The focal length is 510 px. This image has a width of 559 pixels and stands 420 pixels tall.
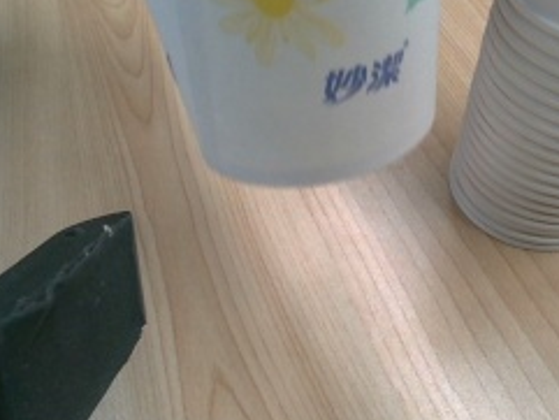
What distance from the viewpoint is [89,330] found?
75 mm

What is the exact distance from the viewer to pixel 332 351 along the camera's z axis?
0.607ft

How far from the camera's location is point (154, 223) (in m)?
0.229

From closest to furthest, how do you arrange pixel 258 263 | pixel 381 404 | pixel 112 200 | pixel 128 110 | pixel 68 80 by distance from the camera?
pixel 381 404 < pixel 258 263 < pixel 112 200 < pixel 128 110 < pixel 68 80

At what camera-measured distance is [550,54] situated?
13.5cm

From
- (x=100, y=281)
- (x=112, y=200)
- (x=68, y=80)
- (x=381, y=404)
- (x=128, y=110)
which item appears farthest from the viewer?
(x=68, y=80)

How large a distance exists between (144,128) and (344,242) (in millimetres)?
123

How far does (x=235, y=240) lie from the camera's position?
0.219 metres

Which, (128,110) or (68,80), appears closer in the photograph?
(128,110)

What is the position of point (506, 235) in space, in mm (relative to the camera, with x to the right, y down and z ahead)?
(93, 11, 198)

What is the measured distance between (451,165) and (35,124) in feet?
0.696

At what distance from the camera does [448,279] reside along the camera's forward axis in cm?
19.6

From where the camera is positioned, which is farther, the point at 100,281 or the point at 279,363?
the point at 279,363

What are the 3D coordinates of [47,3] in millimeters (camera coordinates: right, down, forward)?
(-152, -137, 349)

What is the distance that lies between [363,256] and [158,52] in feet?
0.598

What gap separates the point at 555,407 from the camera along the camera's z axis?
0.537 feet

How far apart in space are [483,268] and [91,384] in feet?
0.537

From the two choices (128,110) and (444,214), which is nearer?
(444,214)

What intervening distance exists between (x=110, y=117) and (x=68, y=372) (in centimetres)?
22.4

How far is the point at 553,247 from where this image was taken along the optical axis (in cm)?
19.5

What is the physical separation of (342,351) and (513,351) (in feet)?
0.206

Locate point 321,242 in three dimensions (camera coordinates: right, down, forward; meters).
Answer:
(0.018, 0.014, 0.213)

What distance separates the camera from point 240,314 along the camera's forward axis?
0.198m
